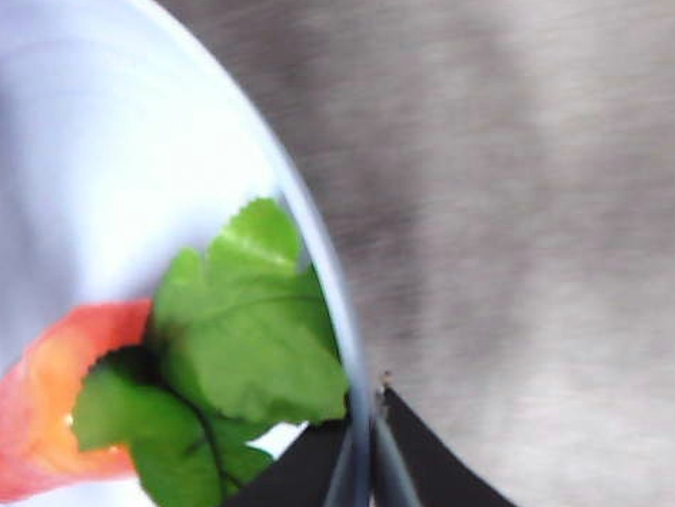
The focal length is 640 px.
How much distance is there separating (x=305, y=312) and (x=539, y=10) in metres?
0.110

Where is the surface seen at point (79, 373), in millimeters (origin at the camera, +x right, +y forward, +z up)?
(-54, 138, -25)

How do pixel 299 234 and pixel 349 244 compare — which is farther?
pixel 349 244

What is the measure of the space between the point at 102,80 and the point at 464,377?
0.125 m

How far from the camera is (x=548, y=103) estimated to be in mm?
172

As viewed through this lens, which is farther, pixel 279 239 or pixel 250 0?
pixel 250 0

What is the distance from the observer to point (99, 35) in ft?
0.514

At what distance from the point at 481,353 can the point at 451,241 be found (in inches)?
1.31

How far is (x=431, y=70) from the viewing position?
0.187 m

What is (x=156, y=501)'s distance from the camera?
0.128m

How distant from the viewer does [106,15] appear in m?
0.151

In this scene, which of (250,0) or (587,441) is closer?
(587,441)

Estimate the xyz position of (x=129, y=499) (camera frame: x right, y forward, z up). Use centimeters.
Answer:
(-6.0, 18.6, -7.1)

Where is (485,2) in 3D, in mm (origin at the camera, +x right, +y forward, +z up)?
(41, 179, 69)

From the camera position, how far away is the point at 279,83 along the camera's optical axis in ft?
0.695

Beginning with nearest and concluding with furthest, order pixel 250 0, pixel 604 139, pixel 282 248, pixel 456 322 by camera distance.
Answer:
pixel 282 248 < pixel 604 139 < pixel 456 322 < pixel 250 0

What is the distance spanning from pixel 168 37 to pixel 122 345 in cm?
6.8

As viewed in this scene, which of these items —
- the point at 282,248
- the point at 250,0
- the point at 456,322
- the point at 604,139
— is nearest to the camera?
the point at 282,248

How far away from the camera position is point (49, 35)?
0.535 feet

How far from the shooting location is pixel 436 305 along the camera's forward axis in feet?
0.619

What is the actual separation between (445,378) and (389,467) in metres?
0.091

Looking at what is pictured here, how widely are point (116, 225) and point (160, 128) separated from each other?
3.2 centimetres

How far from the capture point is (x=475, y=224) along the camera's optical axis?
18.2 centimetres
